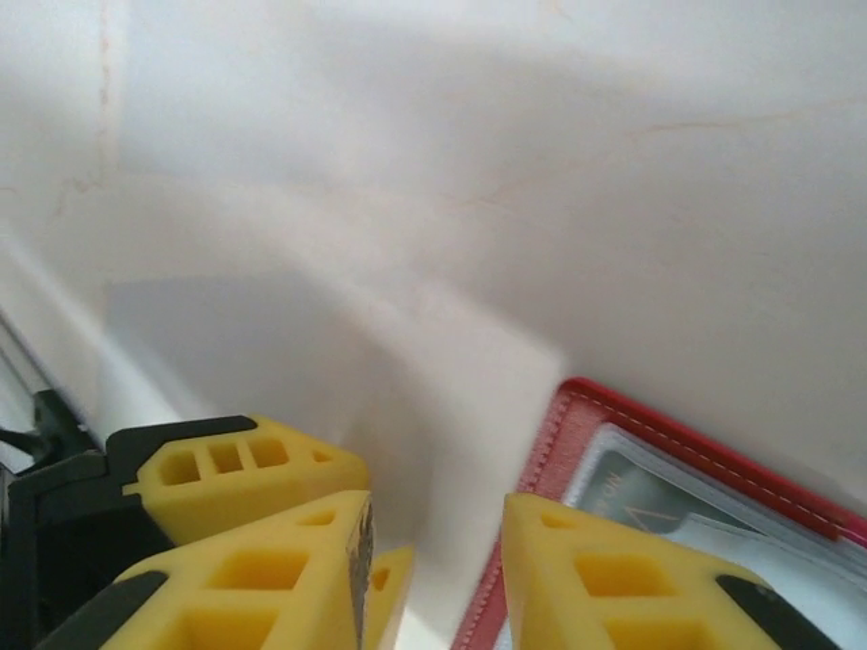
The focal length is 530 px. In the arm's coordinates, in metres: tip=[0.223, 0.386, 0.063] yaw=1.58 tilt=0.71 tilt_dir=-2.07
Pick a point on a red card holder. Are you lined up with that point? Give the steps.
Red card holder: pixel (585, 405)
Where the gripper would land if lowered straight down: (557, 437)
Gap right in the picture ≈ 0.007 m
Gap up in the picture ≈ 0.010 m
Picture right, in the arm's axes = (cos(yaw), sin(yaw)) = (cos(1.58), sin(1.58)) = (-0.009, 1.000)
Picture up, in the arm's axes = (-sin(yaw), cos(yaw)) = (-1.000, -0.009)
Move = gap right × picture right + gap up × picture up = 0.007 × (-0.009, 1.000) + 0.010 × (-1.000, -0.009) = (-0.010, 0.007) m
Goal = tip + move = (0.223, 0.386) + (-0.010, 0.007) = (0.213, 0.393) m
Distance to move = √((-0.010)² + 0.007²) = 0.012 m
Lined up (within 0.02 m)? 0.012 < 0.02, so yes
